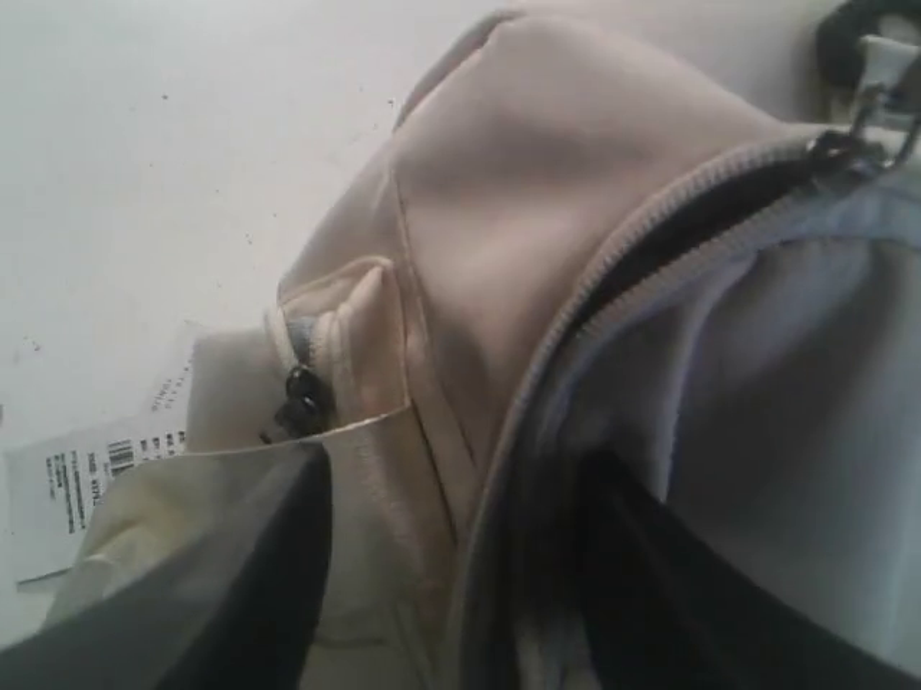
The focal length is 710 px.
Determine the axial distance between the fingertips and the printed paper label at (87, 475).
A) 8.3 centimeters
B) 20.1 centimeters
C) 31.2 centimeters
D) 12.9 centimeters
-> D
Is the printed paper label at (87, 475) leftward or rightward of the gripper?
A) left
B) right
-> A
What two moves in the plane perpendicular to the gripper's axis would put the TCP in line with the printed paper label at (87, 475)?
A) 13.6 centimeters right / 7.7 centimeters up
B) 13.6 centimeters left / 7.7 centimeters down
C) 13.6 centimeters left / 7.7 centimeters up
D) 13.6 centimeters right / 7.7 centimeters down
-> B
